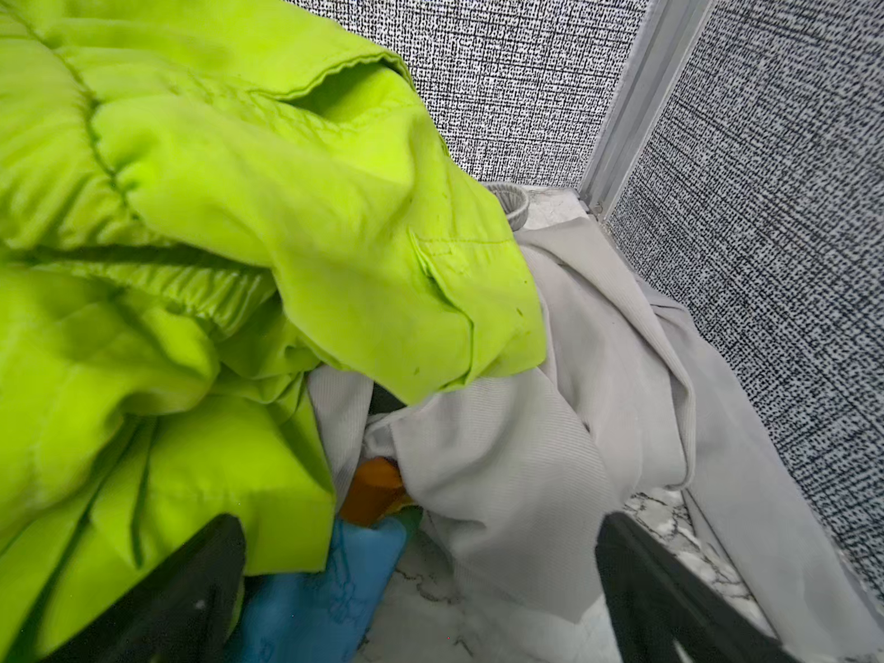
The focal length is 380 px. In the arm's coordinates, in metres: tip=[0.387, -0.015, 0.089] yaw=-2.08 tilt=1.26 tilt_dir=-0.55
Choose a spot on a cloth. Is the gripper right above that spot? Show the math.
Cloth: pixel (309, 614)
Where the gripper would land: (400, 614)
Offset right in the image: about -0.029 m
Offset up in the image: about -0.009 m
Image right, in the arm's axes = (cos(yaw), sin(yaw)) = (cos(-2.08), sin(-2.08)) = (-0.487, -0.873)
Image up, in the arm's axes = (-sin(yaw), cos(yaw)) = (0.873, -0.487)
Move = offset right * image right + offset up * image up = -0.029 * (-0.487, -0.873) + (-0.009) * (0.873, -0.487) = (0.006, 0.030) m
New position = tip + move = (0.387, -0.015) + (0.006, 0.030) = (0.393, 0.015) m
Length of the move = sqrt(0.006^2 + 0.030^2) = 0.031 m
Lined up (within 0.02 m)? 0.031 >= 0.02, so no
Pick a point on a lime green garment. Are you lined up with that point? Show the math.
Lime green garment: pixel (193, 213)
Where the gripper would land: (400, 614)
Offset right in the image: about -0.050 m
Offset up in the image: about 0.034 m
Image right, in the arm's axes = (cos(yaw), sin(yaw)) = (cos(-2.08), sin(-2.08)) = (-0.487, -0.873)
Image up, in the arm's axes = (-sin(yaw), cos(yaw)) = (0.873, -0.487)
Move = offset right * image right + offset up * image up = -0.050 * (-0.487, -0.873) + 0.034 * (0.873, -0.487) = (0.054, 0.027) m
New position = tip + move = (0.387, -0.015) + (0.054, 0.027) = (0.441, 0.012) m
Length of the move = sqrt(0.054^2 + 0.027^2) = 0.060 m
Lined up (within 0.02 m)? 0.060 >= 0.02, so no
